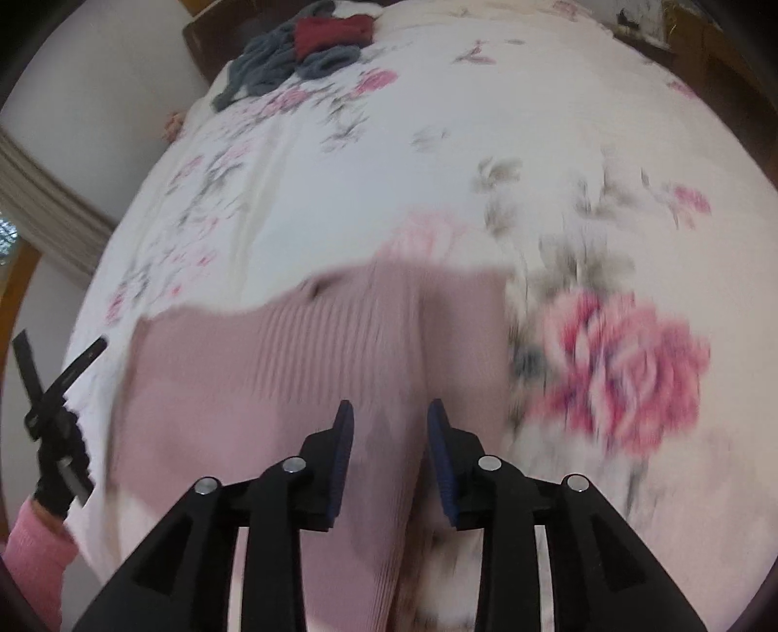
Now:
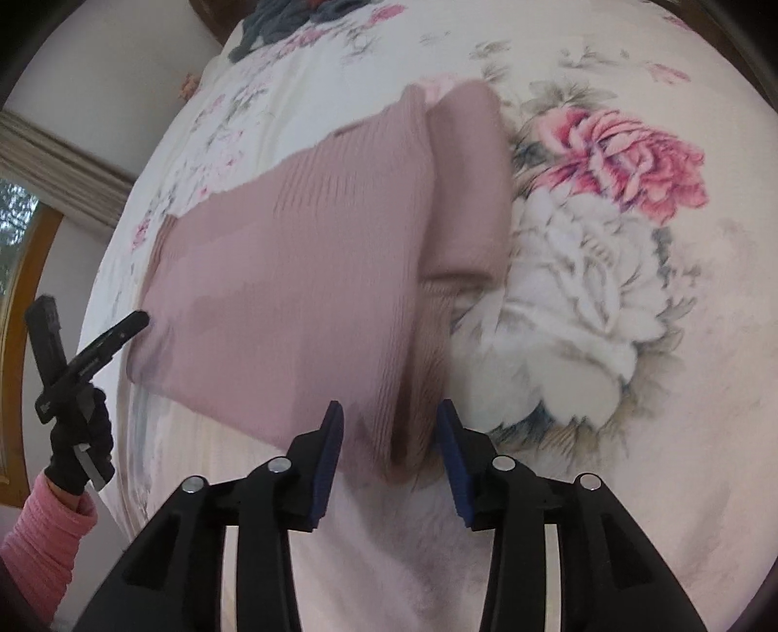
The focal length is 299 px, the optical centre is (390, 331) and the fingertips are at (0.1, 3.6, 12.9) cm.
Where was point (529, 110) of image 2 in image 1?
[535, 289]
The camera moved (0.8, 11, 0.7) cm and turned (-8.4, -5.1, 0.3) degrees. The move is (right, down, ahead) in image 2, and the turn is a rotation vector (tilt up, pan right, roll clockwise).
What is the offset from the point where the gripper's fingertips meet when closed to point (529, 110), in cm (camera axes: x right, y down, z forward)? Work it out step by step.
Same point in image 1: (535, 289)
Lens distortion: too large to triangulate
Depth by eye: about 15.8 cm
Right of the camera: about 10.3 cm
Down from the camera: about -16.4 cm
Offset = (right, down, depth) - fingertips = (10.3, -16.4, 15.8) - (0.1, 3.6, 12.9) = (10.2, -20.0, 2.9) cm
If I closed now, would that point be between the fingertips? no
